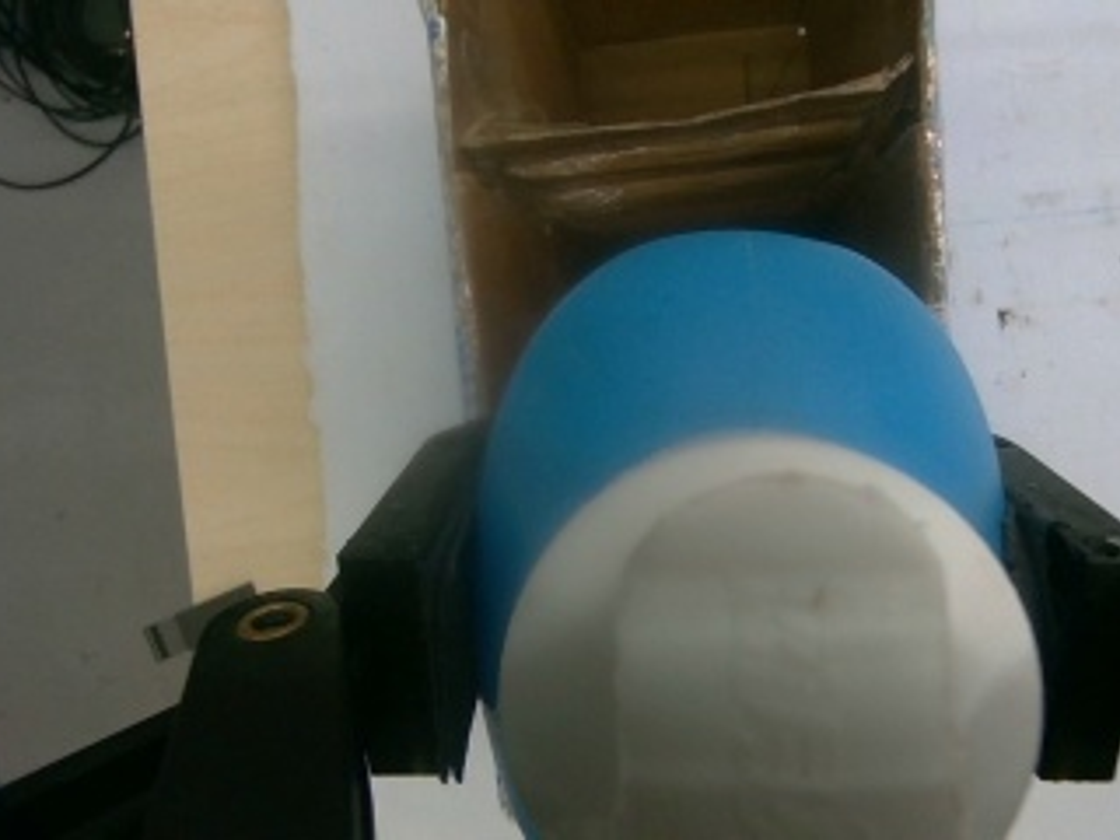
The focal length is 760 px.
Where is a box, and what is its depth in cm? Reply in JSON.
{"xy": [638, 148], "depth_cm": 19.0}
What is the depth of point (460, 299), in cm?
16.9
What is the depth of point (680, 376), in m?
0.08
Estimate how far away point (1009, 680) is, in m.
0.06
